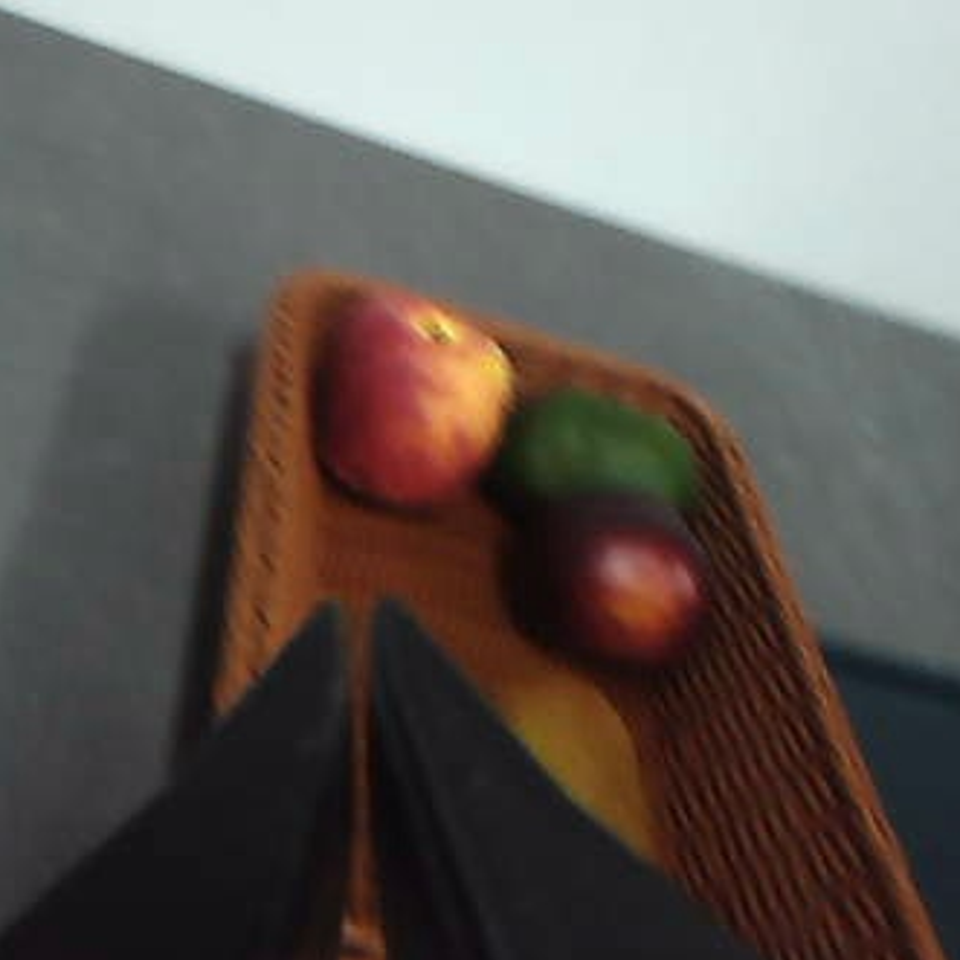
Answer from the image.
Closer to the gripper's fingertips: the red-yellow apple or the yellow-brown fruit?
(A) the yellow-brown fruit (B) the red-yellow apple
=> (A) the yellow-brown fruit
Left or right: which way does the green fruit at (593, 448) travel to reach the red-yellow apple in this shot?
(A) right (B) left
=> (B) left
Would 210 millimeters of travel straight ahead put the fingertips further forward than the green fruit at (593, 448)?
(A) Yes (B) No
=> (B) No
